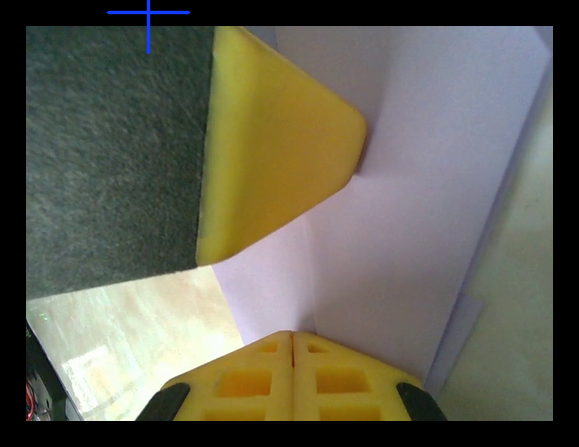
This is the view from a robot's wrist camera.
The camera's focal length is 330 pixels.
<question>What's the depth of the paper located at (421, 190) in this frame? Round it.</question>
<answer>About 7 centimeters.</answer>
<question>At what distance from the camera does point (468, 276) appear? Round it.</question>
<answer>About 6 centimeters.</answer>
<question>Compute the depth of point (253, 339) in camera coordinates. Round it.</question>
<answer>About 11 centimeters.</answer>
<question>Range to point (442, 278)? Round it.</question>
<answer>About 7 centimeters.</answer>
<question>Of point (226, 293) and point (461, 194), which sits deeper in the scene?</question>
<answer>Point (226, 293).</answer>
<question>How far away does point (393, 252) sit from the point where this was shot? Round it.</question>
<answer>About 7 centimeters.</answer>
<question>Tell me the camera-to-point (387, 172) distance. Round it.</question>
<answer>About 7 centimeters.</answer>
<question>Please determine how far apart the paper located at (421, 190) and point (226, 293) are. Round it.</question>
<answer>About 7 centimeters.</answer>
